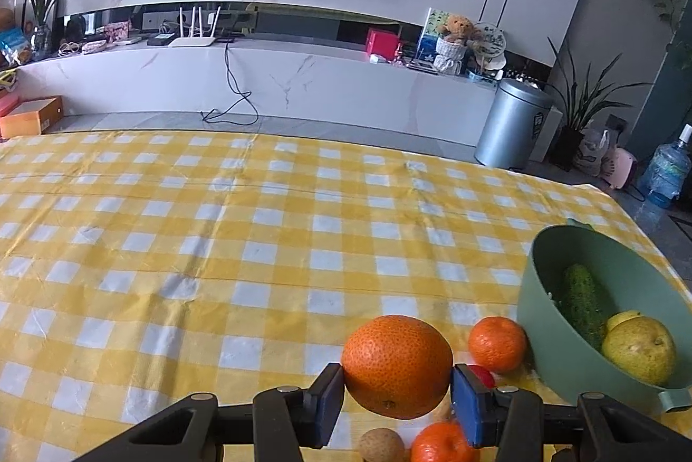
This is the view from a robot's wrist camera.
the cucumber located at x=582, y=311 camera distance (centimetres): 32.7
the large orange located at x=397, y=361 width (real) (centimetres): 4.1
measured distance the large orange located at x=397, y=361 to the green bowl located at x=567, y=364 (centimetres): 17.1
